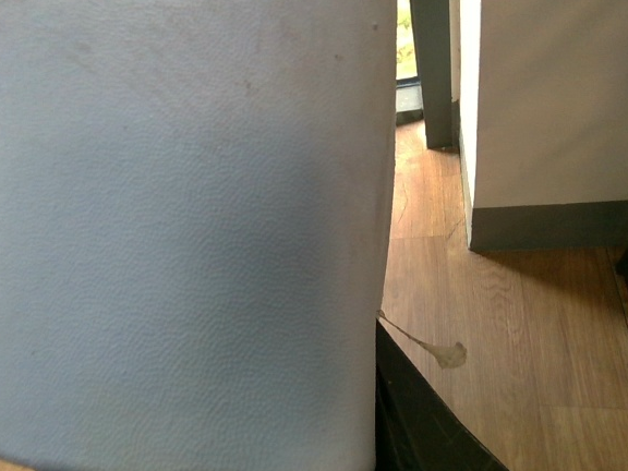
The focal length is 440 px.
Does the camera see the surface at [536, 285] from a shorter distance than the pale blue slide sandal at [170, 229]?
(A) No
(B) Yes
(A) No

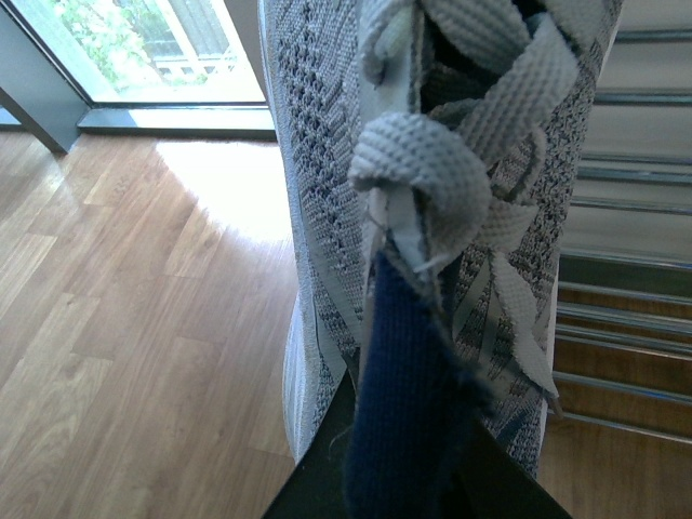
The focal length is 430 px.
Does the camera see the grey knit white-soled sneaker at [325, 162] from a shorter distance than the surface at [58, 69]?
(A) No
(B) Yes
(B) Yes

